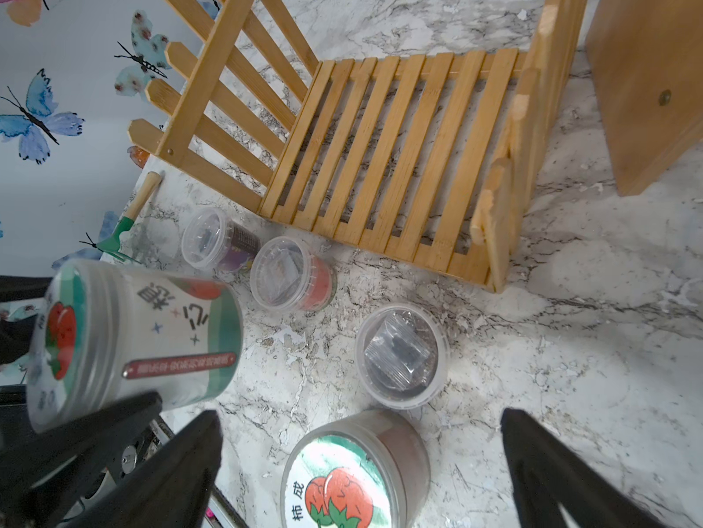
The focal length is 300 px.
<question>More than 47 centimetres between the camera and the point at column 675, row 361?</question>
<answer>nope</answer>
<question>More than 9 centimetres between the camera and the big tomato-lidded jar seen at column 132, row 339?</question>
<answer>yep</answer>
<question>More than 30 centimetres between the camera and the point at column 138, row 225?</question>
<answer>yep</answer>
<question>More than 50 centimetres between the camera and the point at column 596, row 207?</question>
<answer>nope</answer>
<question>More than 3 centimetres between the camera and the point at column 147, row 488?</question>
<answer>yep</answer>
